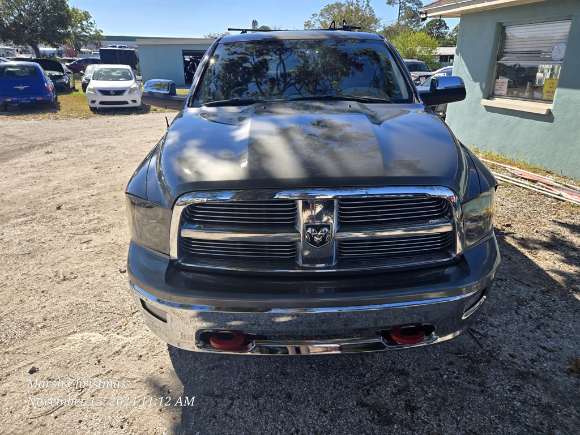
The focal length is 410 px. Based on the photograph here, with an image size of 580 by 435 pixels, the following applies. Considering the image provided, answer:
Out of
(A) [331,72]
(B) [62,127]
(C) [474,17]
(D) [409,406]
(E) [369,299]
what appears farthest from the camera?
(B) [62,127]

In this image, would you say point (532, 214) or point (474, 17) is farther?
point (474, 17)

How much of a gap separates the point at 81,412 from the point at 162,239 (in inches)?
42.6

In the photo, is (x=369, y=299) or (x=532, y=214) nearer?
(x=369, y=299)

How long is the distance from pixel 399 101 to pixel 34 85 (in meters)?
15.3

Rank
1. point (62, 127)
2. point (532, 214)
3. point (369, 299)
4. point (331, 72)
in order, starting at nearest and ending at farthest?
point (369, 299)
point (331, 72)
point (532, 214)
point (62, 127)

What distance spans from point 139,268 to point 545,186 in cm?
582

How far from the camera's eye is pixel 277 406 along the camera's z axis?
2258 mm

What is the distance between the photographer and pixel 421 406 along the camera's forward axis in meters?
2.24

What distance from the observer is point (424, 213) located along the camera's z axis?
2.03m

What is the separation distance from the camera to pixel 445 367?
2523 millimetres

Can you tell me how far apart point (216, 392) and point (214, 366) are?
0.74ft

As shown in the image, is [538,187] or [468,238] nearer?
[468,238]

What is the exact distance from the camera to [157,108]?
16.7 metres

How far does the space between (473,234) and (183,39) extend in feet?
105

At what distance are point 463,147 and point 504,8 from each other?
6130 millimetres

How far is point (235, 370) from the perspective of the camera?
254cm

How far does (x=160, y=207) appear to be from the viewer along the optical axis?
202 cm

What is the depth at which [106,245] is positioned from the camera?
13.8ft

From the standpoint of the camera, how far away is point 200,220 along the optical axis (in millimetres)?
2016

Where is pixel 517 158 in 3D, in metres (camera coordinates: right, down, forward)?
(4.01, -1.04, 7.17)

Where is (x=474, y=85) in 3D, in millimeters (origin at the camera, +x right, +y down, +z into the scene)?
(3663, -2617, 8094)

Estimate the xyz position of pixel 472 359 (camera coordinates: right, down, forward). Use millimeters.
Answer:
(1153, 899, 2580)
